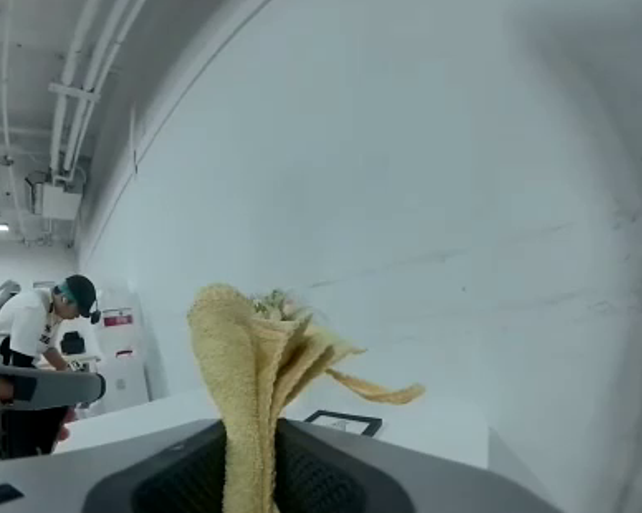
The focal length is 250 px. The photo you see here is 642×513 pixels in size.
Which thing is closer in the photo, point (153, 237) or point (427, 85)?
point (427, 85)

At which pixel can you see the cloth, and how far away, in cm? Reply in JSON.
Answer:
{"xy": [235, 356], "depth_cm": 8.8}

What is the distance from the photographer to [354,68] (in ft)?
1.90

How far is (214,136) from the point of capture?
0.91 m

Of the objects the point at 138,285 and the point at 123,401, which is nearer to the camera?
the point at 123,401

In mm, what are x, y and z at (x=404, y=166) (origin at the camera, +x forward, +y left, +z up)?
(507, -171, 181)

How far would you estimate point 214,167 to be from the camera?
89.0cm

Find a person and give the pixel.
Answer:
(63, 315)

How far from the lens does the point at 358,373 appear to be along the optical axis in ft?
1.70

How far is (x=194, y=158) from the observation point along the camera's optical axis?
988mm

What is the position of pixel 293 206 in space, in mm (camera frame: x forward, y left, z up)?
(657, 69, 133)

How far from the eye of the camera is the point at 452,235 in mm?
451

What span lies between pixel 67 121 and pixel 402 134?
9.662 ft

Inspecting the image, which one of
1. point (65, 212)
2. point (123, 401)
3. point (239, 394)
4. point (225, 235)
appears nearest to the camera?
point (239, 394)

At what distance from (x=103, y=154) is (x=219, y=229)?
2853 millimetres

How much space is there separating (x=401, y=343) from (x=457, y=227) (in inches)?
9.38

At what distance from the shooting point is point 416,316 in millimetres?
470

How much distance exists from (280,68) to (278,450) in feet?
3.10

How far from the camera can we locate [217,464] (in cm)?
6.6
